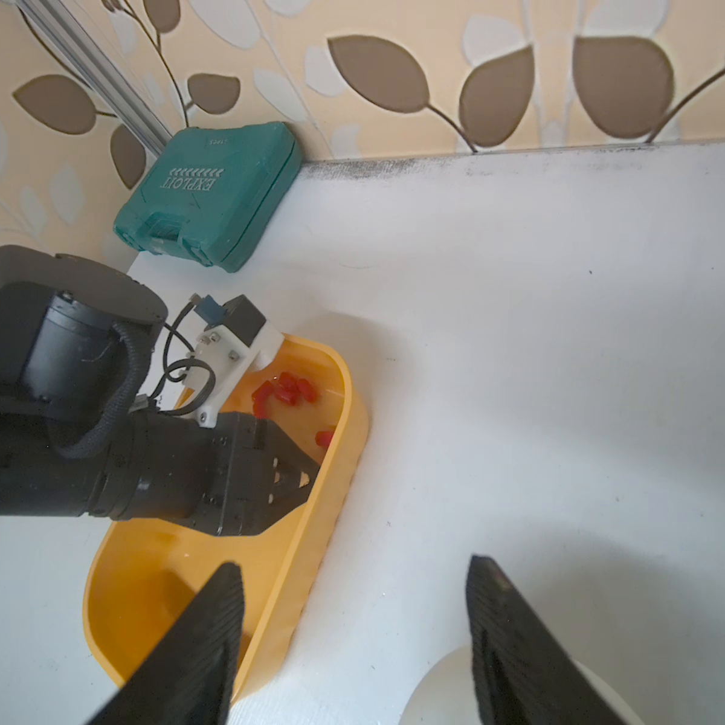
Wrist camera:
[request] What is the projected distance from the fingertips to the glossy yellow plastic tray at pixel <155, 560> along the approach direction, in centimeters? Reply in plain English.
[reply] The forward offset of the glossy yellow plastic tray at pixel <155, 560> from the gripper's fingertips along the tool axis is 17.1 centimeters.
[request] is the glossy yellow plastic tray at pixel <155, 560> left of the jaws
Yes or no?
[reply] yes
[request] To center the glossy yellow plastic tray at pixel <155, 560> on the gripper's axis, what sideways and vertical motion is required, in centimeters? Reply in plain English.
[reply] In the tool frame, pointing the fingers straight at the glossy yellow plastic tray at pixel <155, 560> calls for a shift of 16.6 centimeters left and 21.0 centimeters down.
